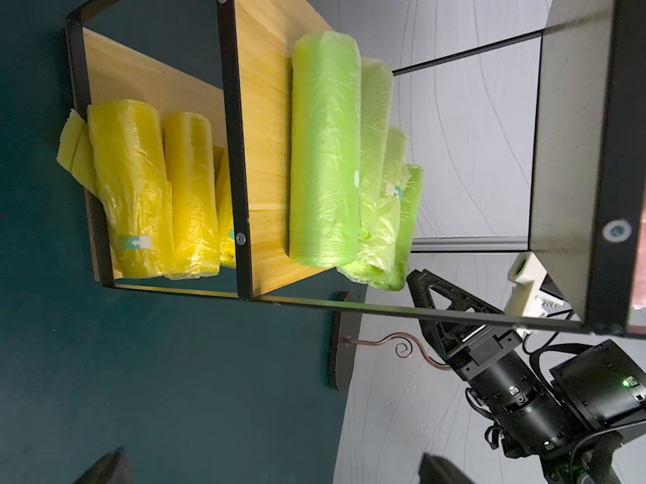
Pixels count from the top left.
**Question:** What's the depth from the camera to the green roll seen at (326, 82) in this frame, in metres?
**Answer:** 0.210

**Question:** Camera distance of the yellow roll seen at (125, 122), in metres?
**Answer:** 0.251

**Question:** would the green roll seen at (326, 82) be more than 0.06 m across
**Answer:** No

